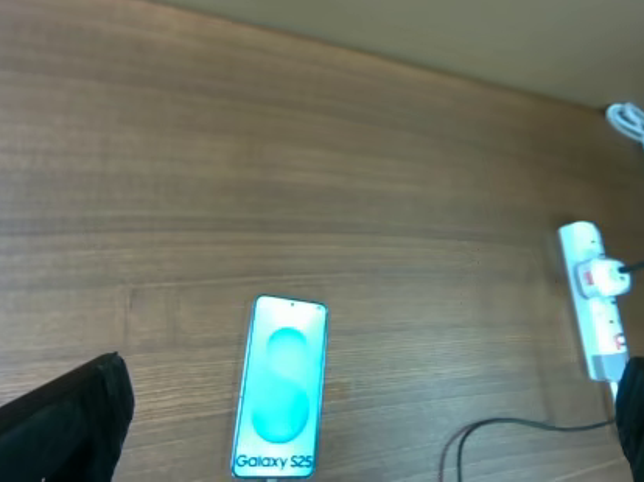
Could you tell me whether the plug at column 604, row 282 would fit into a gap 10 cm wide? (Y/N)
Y

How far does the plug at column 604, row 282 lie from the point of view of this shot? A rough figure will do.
62 cm

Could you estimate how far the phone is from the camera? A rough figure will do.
42 cm

